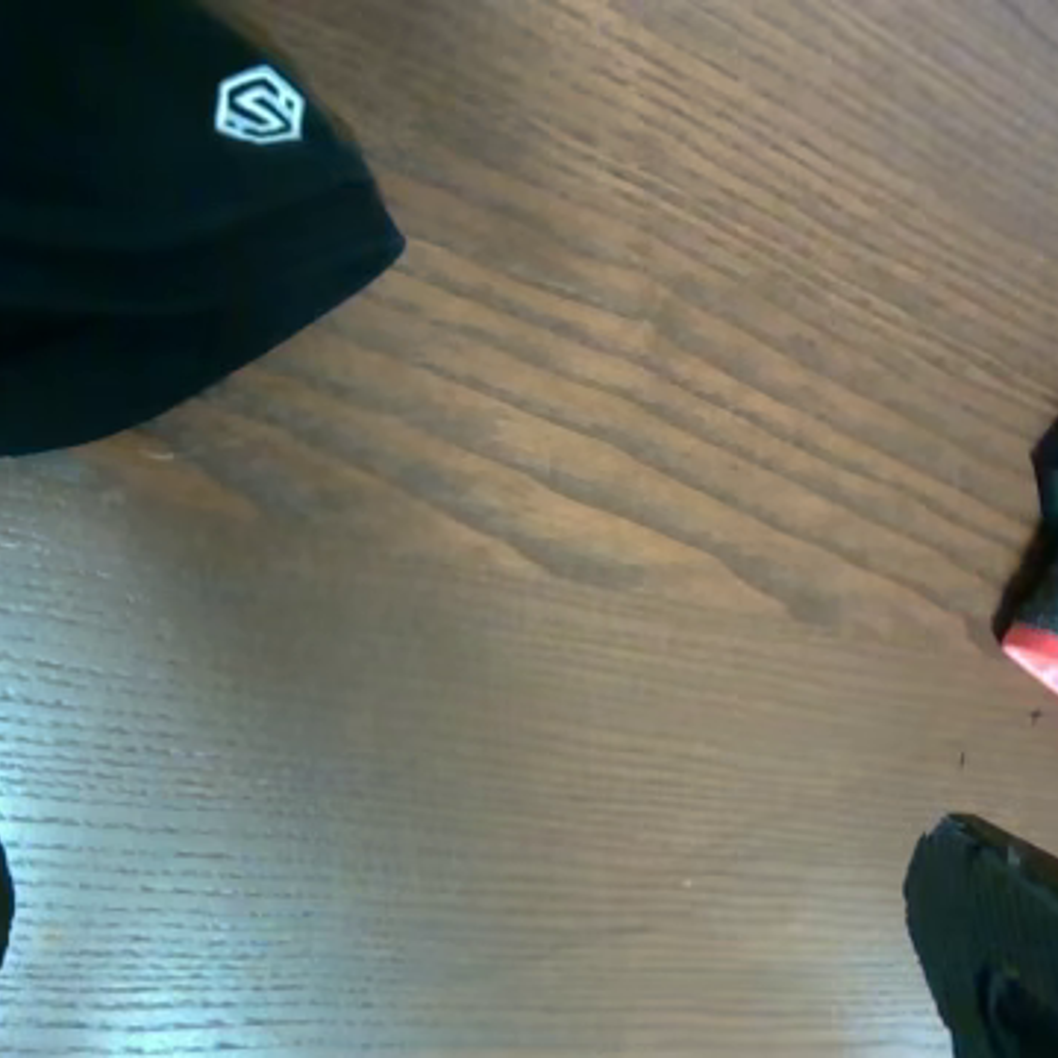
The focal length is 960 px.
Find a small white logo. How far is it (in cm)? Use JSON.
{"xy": [263, 104], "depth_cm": 19.3}
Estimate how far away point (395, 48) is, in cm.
21.4
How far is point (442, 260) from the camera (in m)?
0.225
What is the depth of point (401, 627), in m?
0.233
